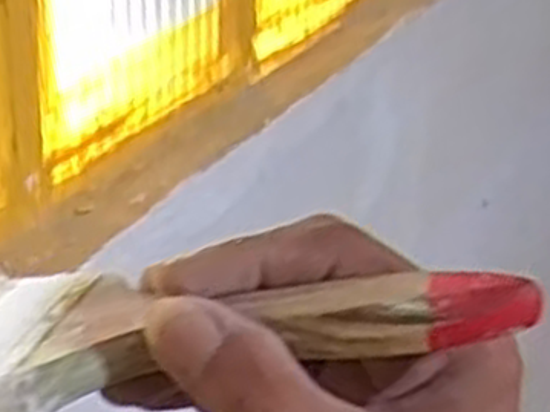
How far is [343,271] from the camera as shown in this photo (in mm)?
298

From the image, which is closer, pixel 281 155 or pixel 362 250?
pixel 362 250

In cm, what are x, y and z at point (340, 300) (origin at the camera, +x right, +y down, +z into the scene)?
(1.6, 2.3, 28.7)

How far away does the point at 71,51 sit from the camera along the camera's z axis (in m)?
0.467

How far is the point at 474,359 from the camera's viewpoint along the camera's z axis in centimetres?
29.4

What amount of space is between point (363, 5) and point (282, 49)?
0.120 metres

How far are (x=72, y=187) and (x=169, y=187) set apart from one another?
44 mm

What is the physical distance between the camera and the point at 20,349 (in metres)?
0.294

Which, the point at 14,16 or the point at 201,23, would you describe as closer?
the point at 14,16

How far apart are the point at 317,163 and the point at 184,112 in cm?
12.3

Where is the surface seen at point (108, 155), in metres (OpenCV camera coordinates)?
(-0.072, -0.022, 0.505)

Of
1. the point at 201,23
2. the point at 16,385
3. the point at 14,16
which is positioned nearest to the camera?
the point at 16,385

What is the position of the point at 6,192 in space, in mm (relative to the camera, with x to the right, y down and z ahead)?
(-102, -5, 443)

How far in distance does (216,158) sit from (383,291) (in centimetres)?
26.4

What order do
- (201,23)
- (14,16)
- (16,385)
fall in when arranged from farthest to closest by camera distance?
(201,23) → (14,16) → (16,385)

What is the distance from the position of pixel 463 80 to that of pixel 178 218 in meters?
0.770

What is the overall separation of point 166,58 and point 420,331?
295 mm

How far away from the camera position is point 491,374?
0.969 feet

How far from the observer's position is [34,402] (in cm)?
28.0

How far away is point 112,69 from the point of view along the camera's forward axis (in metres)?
0.497

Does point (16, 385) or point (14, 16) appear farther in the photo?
point (14, 16)

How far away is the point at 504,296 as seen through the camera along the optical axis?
0.275 metres

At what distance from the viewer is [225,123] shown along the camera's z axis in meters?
0.577
